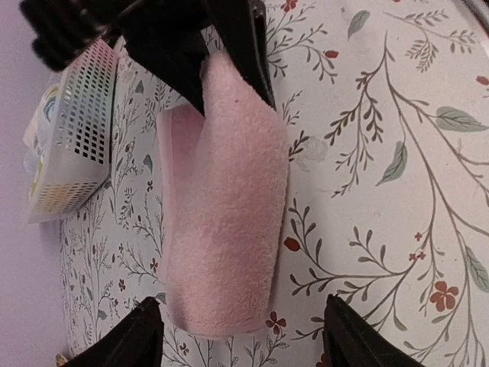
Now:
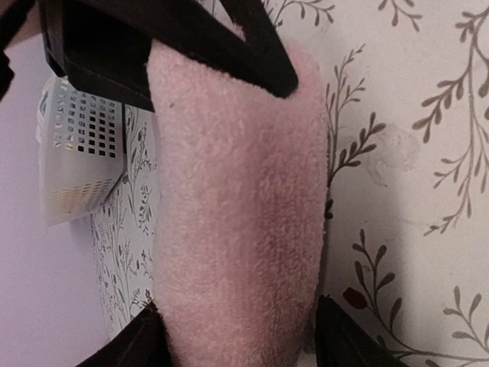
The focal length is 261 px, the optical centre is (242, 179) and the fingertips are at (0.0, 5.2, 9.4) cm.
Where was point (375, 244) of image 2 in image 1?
[302, 206]
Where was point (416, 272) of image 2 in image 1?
[328, 220]
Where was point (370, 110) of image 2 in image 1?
[301, 129]
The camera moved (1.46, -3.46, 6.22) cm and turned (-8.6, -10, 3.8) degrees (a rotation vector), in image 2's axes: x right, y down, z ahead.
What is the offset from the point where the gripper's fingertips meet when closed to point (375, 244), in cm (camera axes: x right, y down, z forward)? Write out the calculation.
Same point in image 1: (302, 206)
Lens distortion: too large to triangulate
Depth ≈ 8.8 cm
Right of the camera ≈ 5.0 cm
Down from the camera ≈ 2.4 cm
From the fingertips = (right, down, depth) − fingertips = (5.0, 2.4, 8.8) − (0.0, 5.2, 9.4) = (5.0, -2.8, -0.6) cm
Would closing now pinch that exact spot? no
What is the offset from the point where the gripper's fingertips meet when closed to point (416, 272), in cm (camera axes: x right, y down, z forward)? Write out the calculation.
Same point in image 1: (328, 220)
Lens distortion: too large to triangulate
Depth ≈ 7.5 cm
Right of the camera ≈ 6.2 cm
Down from the camera ≈ 3.3 cm
From the fingertips = (right, down, depth) − fingertips = (6.2, 3.3, 7.5) − (0.0, 5.2, 9.4) = (6.2, -1.9, -1.9) cm
Would closing now pinch that exact spot? no
